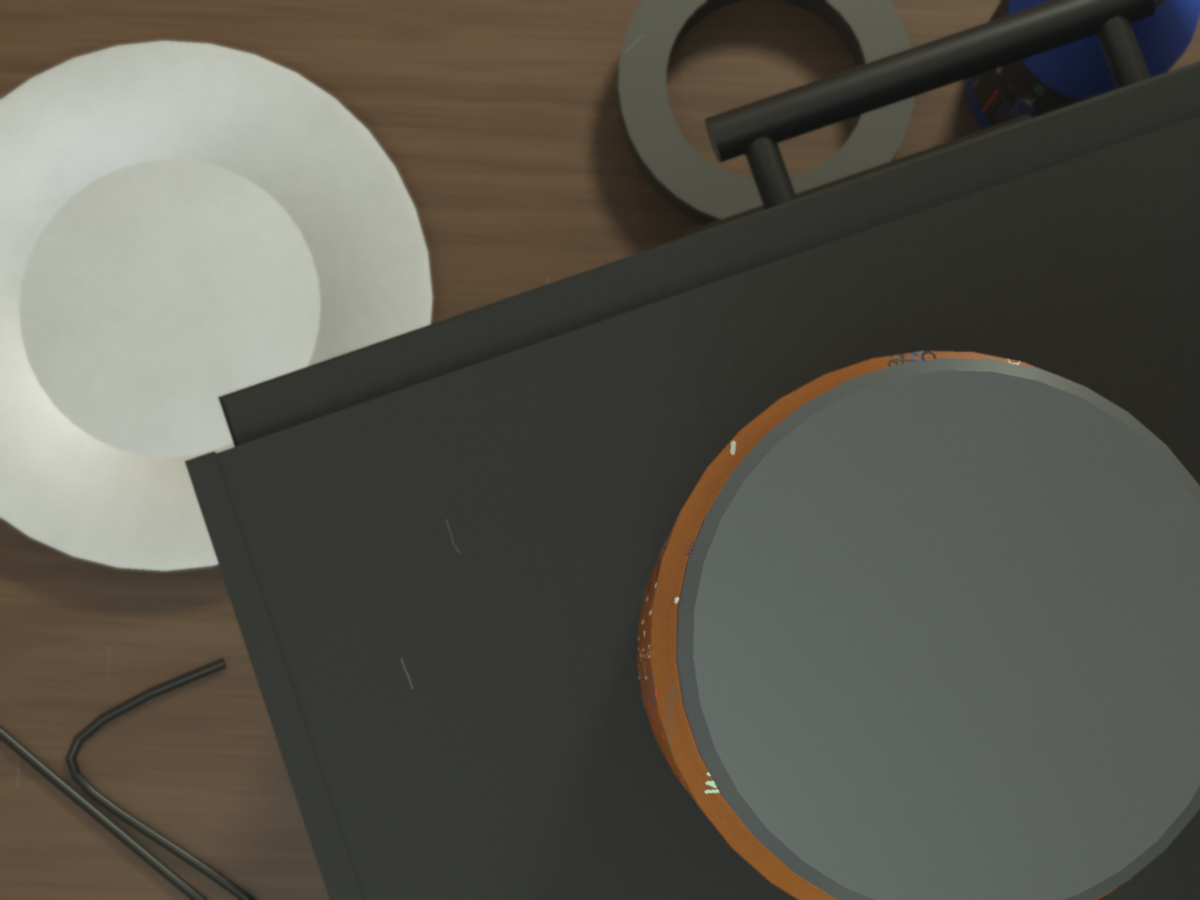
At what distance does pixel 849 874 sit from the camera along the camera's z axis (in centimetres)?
32.5

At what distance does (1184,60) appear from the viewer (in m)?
0.932

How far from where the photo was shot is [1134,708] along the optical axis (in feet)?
1.075

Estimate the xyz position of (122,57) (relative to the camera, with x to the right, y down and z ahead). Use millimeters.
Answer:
(-182, -150, 917)

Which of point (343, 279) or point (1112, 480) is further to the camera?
point (343, 279)

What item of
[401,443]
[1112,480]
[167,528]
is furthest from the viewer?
[167,528]

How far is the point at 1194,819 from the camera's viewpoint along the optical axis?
47.0 cm

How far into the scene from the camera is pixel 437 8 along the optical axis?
3.064 ft

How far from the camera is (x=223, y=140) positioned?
3.021ft

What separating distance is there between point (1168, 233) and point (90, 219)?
541 millimetres

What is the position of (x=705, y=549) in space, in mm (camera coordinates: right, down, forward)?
(14, 14, 330)

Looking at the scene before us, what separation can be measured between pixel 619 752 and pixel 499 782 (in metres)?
0.024

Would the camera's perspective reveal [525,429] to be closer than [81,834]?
Yes

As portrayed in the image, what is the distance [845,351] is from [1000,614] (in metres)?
0.155

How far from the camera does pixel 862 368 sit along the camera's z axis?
351 mm

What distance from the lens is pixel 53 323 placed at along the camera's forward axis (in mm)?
918

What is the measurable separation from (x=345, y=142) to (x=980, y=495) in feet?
2.020
